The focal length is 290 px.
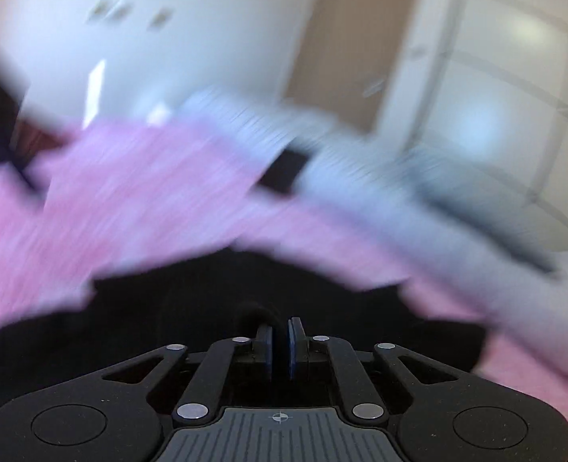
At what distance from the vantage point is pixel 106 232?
352 mm

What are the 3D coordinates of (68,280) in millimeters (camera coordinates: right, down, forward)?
(-228, 49, 249)

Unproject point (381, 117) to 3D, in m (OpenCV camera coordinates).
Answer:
(0.687, -0.807, 1.899)

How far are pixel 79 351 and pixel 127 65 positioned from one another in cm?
190.5

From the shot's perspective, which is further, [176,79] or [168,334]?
[176,79]

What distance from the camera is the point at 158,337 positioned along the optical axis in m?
0.222

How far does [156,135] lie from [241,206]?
49.0 cm

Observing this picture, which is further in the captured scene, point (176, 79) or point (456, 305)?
point (176, 79)

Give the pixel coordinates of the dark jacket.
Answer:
(200,316)

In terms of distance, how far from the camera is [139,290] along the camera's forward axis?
0.274 meters

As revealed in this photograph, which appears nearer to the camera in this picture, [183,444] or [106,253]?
[183,444]

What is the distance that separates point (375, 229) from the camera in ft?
1.979

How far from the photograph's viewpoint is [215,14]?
5.654 ft

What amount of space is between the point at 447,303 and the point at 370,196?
27.6 cm

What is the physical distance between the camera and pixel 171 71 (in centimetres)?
174.1

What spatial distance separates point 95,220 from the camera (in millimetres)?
368

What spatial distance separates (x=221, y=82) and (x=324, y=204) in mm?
1950

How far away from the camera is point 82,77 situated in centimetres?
126.4
